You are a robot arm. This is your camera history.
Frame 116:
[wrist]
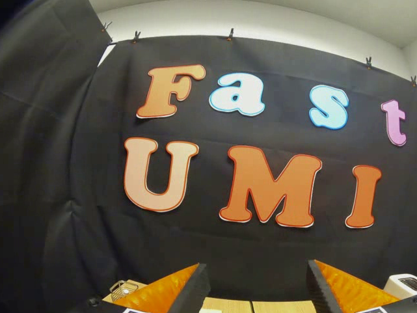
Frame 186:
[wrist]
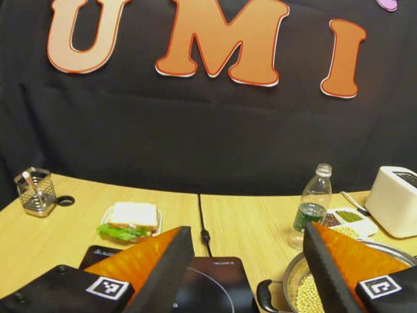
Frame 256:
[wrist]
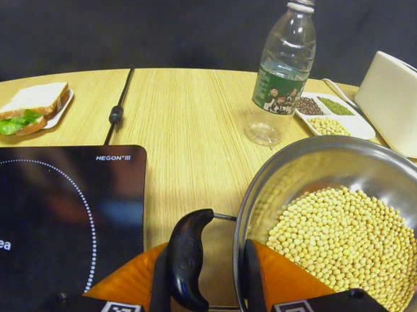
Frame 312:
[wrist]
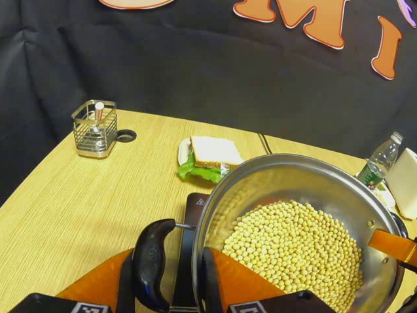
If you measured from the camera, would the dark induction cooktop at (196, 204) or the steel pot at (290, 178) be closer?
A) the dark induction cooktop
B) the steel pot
B)
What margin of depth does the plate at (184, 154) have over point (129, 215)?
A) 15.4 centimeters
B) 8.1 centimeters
A)
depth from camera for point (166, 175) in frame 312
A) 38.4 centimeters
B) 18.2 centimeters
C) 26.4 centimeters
A)
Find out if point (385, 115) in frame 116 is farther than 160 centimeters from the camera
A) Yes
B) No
B)
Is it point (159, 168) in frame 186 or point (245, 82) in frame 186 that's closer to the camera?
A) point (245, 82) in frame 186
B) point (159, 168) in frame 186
A)
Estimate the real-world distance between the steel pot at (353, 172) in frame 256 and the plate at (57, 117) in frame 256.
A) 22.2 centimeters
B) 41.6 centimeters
B)
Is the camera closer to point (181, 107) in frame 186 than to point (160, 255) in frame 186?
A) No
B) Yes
A)
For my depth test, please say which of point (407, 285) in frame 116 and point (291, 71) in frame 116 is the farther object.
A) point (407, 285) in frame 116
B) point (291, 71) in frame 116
B)
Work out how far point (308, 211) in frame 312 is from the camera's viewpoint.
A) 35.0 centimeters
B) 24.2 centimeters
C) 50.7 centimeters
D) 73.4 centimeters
B)
